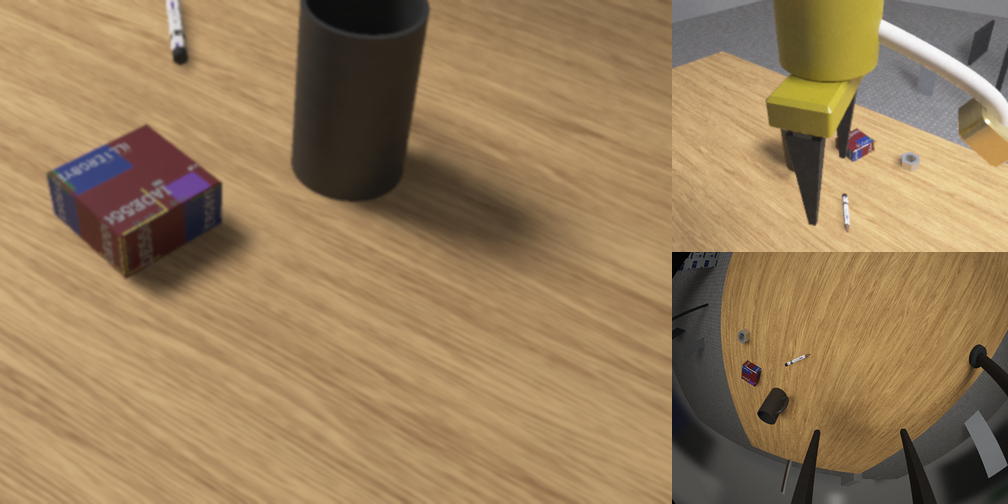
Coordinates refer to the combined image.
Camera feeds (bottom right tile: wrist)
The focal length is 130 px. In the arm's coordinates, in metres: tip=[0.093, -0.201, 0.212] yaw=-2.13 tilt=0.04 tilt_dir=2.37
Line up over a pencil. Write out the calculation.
Pencil: pixel (796, 360)
Going straight down, the gripper lands at: (856, 346)
Error right in the picture ≈ -0.165 m
Error up in the picture ≈ -0.032 m
Picture right, in the arm's axes = (cos(yaw), sin(yaw)) = (cos(-2.13), sin(-2.13)) = (-0.531, -0.848)
Picture up, in the arm's axes = (-sin(yaw), cos(yaw)) = (0.848, -0.531)
Move = error right × picture right + error up × picture up = -0.165 × (-0.531, -0.848) + (-0.032) × (0.848, -0.531) = (0.060, 0.157) m
Target = tip + move = (0.093, -0.201) + (0.060, 0.157) = (0.153, -0.044) m
Distance to move = √(0.060² + 0.157²) = 0.168 m
Already lined up (within 0.02 m)? 0.168 ≥ 0.02, so no
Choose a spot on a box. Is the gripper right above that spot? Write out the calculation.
Box: pixel (751, 373)
Going straight down, the gripper lands at: (856, 346)
Error right in the picture ≈ -0.337 m
Error up in the picture ≈ -0.053 m
Picture right, in the arm's axes = (cos(yaw), sin(yaw)) = (cos(-2.13), sin(-2.13)) = (-0.531, -0.848)
Picture up, in the arm's axes = (-sin(yaw), cos(yaw)) = (0.848, -0.531)
Move = error right × picture right + error up × picture up = -0.337 × (-0.531, -0.848) + (-0.053) × (0.848, -0.531) = (0.134, 0.314) m
Target = tip + move = (0.093, -0.201) + (0.134, 0.314) = (0.227, 0.113) m
Distance to move = √(0.134² + 0.314²) = 0.341 m
Lined up (within 0.02 m)? 0.341 ≥ 0.02, so no
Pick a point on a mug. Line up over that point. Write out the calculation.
Mug: pixel (772, 406)
Going straight down, the gripper lands at: (856, 346)
Error right in the picture ≈ -0.256 m
Error up in the picture ≈ -0.147 m
Picture right, in the arm's axes = (cos(yaw), sin(yaw)) = (cos(-2.13), sin(-2.13)) = (-0.531, -0.848)
Picture up, in the arm's axes = (-sin(yaw), cos(yaw)) = (0.848, -0.531)
Move = error right × picture right + error up × picture up = -0.256 × (-0.531, -0.848) + (-0.147) × (0.848, -0.531) = (0.011, 0.295) m
Target = tip + move = (0.093, -0.201) + (0.011, 0.295) = (0.104, 0.094) m
Distance to move = √(0.011² + 0.295²) = 0.295 m
Already lined up (within 0.02 m)? 0.295 ≥ 0.02, so no
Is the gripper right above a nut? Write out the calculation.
Nut: pixel (741, 336)
Going straight down, the gripper lands at: (856, 346)
Error right in the picture ≈ -0.347 m
Error up in the picture ≈ 0.068 m
Picture right, in the arm's axes = (cos(yaw), sin(yaw)) = (cos(-2.13), sin(-2.13)) = (-0.531, -0.848)
Picture up, in the arm's axes = (-sin(yaw), cos(yaw)) = (0.848, -0.531)
Move = error right × picture right + error up × picture up = -0.347 × (-0.531, -0.848) + 0.068 × (0.848, -0.531) = (0.242, 0.258) m
Target = tip + move = (0.093, -0.201) + (0.242, 0.258) = (0.335, 0.057) m
Distance to move = √(0.242² + 0.258²) = 0.354 m
Lined up (within 0.02 m)? 0.354 ≥ 0.02, so no
